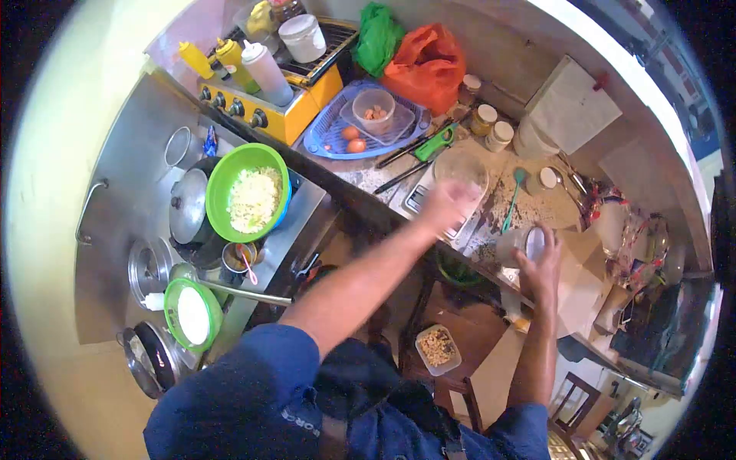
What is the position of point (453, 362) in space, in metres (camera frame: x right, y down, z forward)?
(0.352, 0.555, 0.828)

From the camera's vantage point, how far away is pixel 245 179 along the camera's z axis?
58.4cm

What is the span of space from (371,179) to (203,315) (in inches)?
23.61

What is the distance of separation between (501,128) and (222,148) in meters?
0.914

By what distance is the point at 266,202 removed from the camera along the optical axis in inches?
21.82

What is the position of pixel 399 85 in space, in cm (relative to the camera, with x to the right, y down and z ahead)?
(7.0, -32.6, 46.8)

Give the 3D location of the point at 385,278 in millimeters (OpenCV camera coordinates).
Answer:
(26, 76, 359)

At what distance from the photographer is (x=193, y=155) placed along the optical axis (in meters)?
0.663

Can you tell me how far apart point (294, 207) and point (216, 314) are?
0.391 m

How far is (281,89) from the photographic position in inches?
17.87

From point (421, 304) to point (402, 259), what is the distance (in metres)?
0.581

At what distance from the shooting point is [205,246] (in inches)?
24.35

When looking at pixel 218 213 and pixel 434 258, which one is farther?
pixel 434 258

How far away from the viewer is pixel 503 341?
4.797 feet

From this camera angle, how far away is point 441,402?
61.8 centimetres

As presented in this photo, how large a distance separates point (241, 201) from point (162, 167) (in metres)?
0.598

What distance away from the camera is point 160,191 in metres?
0.715

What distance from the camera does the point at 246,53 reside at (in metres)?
0.326

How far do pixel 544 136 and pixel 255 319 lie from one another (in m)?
0.892
